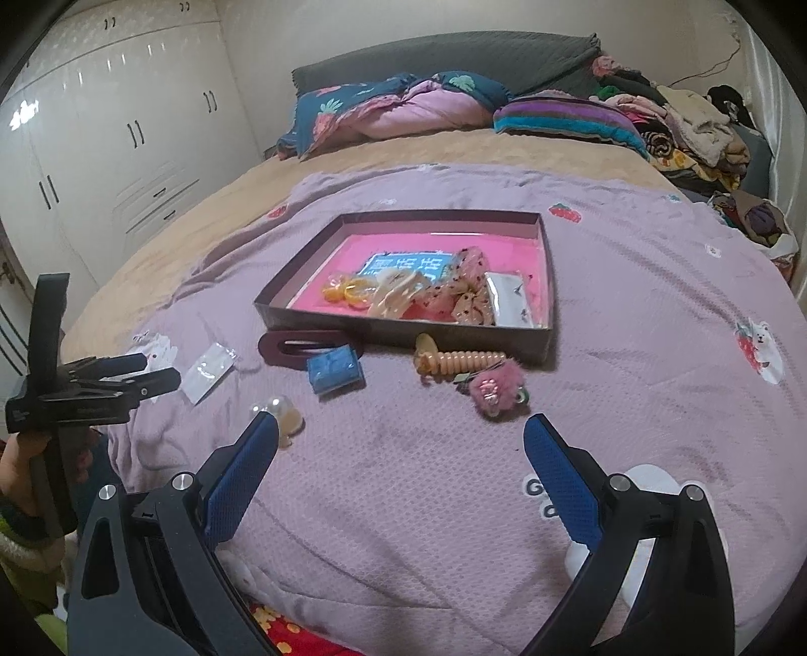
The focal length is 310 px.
Operator: With the gripper fingers opening to 2 centimetres, is the small blue box at (332, 370) narrow enough to fit between them? Answer in JSON.
Robot: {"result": false}
Operator: Using the wrist camera's axes, express the position of the small blue box at (332, 370) relative to the pink fluffy clip at (497, 388) as left/right, up/down and forward/back distances. I need it in cm. Positive means right and down and forward. Answer in JSON.
Robot: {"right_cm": -12.4, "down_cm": -0.7, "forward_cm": 4.9}
